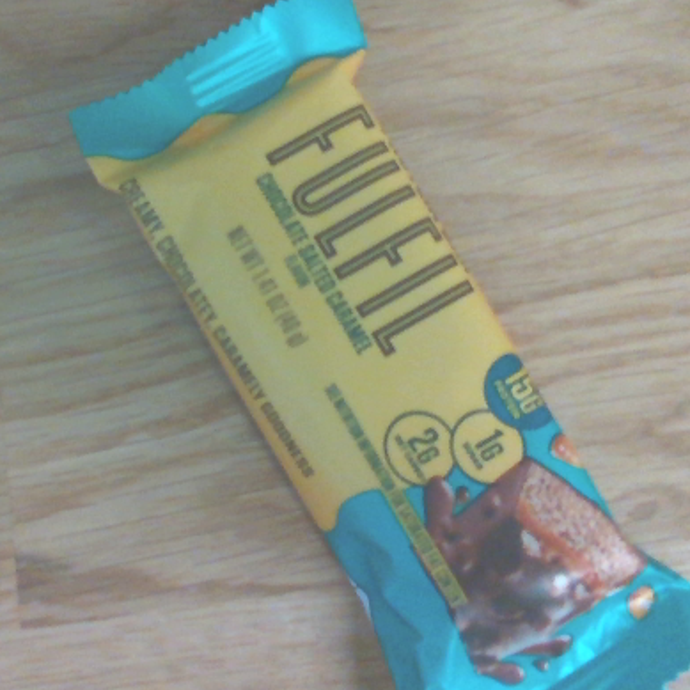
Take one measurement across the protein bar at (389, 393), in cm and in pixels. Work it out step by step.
True size: about 4.5 cm
Opposite edges: (277, 458), (502, 329)
Size in pixels = sqrt((502 - 277)^2 + (458 - 329)^2) = 259 px
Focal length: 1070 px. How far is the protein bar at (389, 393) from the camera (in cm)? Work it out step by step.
Depth = focal length * true size / size in pixels = 1070 * 4.5 / 259 = 18.6 cm
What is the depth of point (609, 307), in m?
0.206
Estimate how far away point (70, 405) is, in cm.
20.4
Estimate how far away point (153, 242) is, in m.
0.191
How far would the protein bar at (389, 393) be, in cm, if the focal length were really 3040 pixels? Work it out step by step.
Depth = focal length * true size / size in pixels = 3040 * 4.5 / 259 = 52.8 cm
